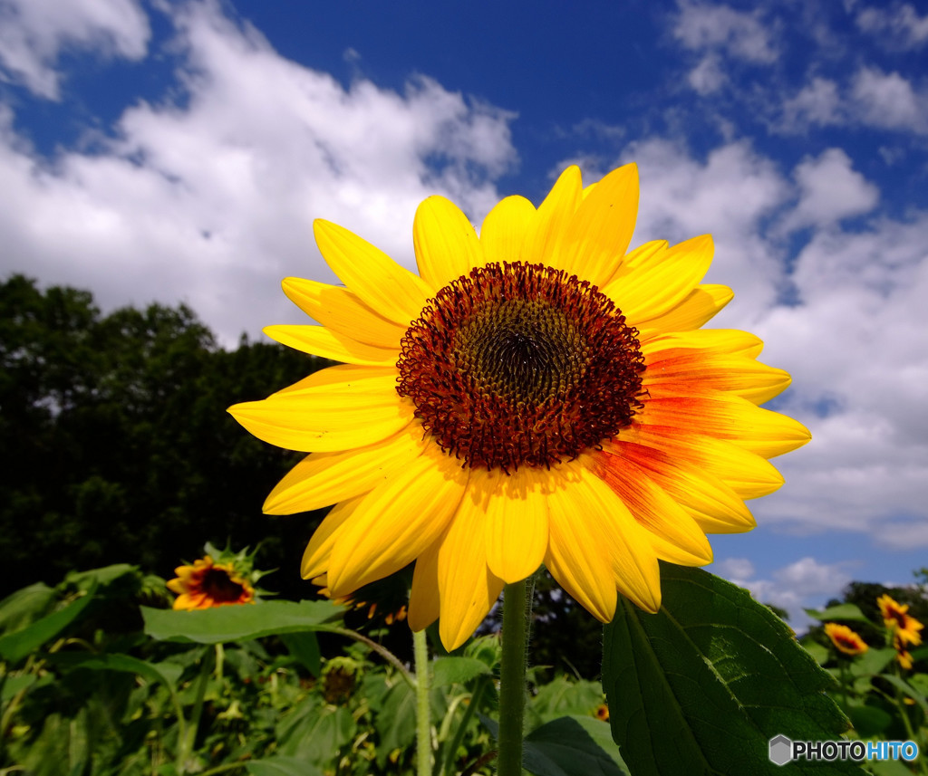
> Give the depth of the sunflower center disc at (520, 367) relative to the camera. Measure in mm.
215 millimetres
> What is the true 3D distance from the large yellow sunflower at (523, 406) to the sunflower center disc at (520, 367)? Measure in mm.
14 millimetres
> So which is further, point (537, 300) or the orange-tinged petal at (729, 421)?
Point (537, 300)
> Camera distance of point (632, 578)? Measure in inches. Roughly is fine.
7 inches
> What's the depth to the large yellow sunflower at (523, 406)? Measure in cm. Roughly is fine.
21 centimetres
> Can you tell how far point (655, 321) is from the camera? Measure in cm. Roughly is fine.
22 centimetres
